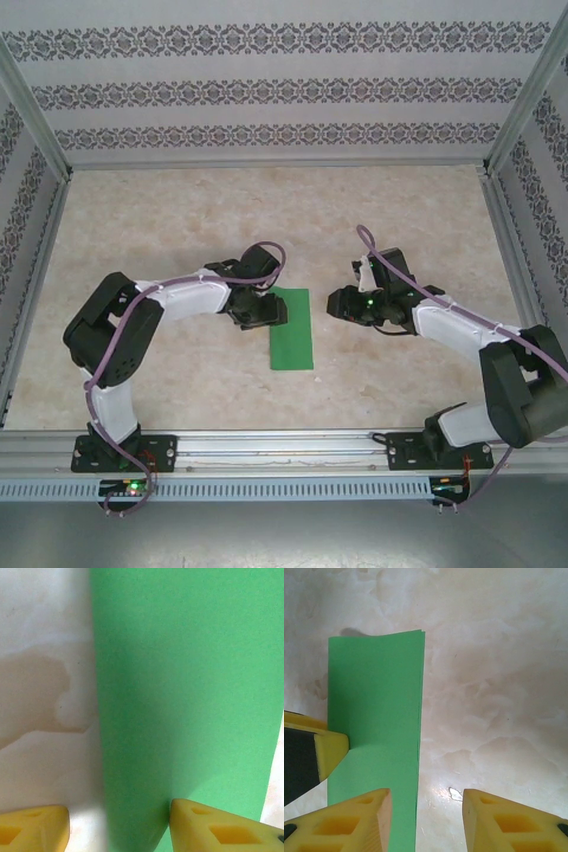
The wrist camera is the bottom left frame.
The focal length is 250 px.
Operator: Is the brownish stain at (11, 702) located on the left relative to the gripper in this image? Answer yes or no.
Robot: yes
Operator: Gripper needs to go left or right to reach the sheet at (192, 680)? Tell me briefly.
Robot: right
Operator: What's the depth of the sheet at (192, 680) in this frame in cm? No need to be exact. Tell me briefly.
Robot: About 9 cm from the camera.
Operator: Which way in the onboard image, up or down, gets the tool pointing at the sheet at (192, 680)? Answer in a sentence.
Robot: Go up.
Operator: Does pointing the jaws straight at the brownish stain at (11, 702) require an upward or a downward shift in the gripper camera image? Answer in a sentence.
Robot: That's a move up.
